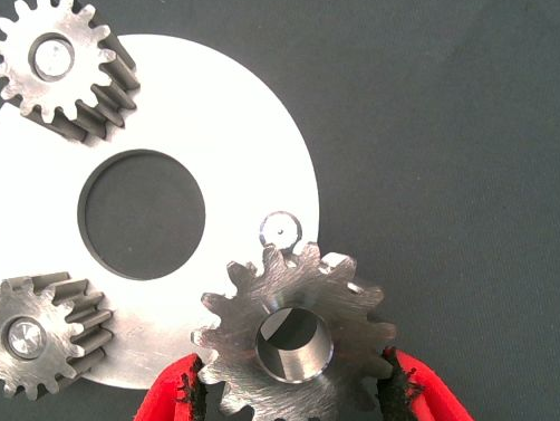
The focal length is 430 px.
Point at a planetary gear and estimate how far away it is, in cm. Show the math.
Location: (297, 383)
Edge pixels: (270, 246), (313, 417)
Span in pixels = sqrt((313 - 270)^2 + (417 - 246)^2) = 176 px
Physical span: about 3.5 cm
Depth = focal length * physical span / span in pixels = 430 * 3.5 / 176 = 8.6 cm
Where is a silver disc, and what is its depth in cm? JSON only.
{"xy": [204, 114], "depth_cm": 16.0}
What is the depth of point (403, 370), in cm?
8.4
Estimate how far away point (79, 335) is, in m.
0.142
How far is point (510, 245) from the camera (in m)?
0.165
